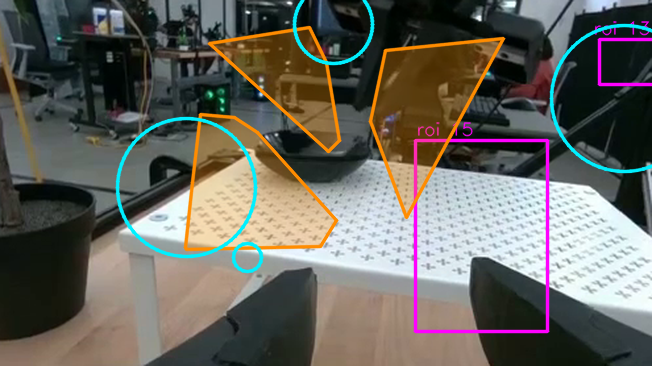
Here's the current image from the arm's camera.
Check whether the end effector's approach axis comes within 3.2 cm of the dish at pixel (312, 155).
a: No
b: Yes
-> a
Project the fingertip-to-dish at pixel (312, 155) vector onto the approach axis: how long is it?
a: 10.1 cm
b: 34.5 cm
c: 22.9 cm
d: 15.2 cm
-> c
